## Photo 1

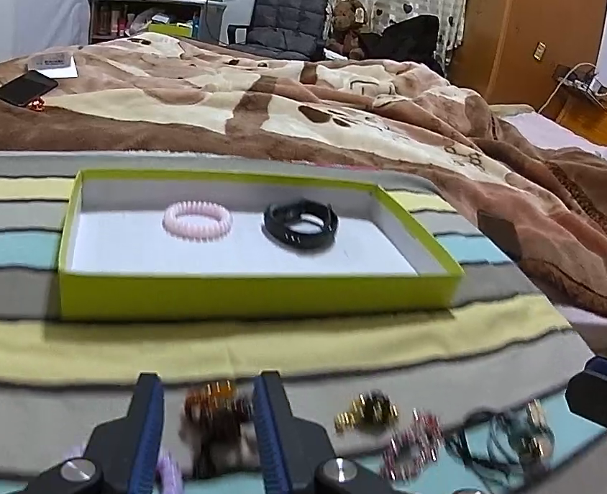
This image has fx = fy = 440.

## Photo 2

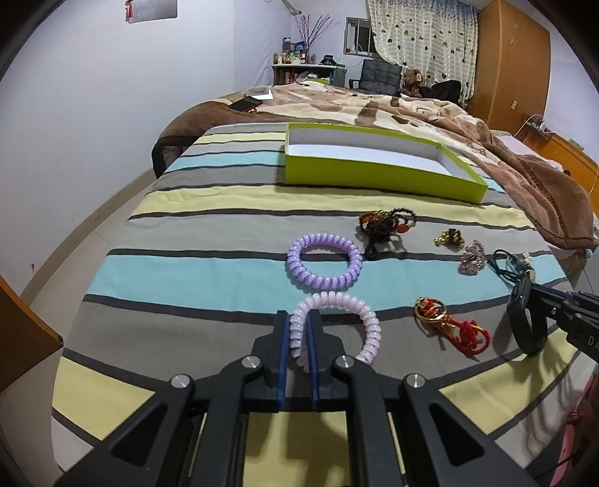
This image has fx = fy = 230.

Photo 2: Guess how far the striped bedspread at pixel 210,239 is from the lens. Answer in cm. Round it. Close to 18 cm.
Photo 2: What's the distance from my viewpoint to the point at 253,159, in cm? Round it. 29 cm, roughly.
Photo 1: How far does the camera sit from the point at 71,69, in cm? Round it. The camera is 87 cm from the point at 71,69.
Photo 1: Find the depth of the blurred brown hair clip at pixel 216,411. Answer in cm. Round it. About 18 cm.
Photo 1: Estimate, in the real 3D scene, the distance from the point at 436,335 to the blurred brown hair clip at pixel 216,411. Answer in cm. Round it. Looks like 18 cm.
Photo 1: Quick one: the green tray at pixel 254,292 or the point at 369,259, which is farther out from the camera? Farther: the point at 369,259
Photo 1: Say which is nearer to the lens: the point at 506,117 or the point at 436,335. The point at 436,335, I think.
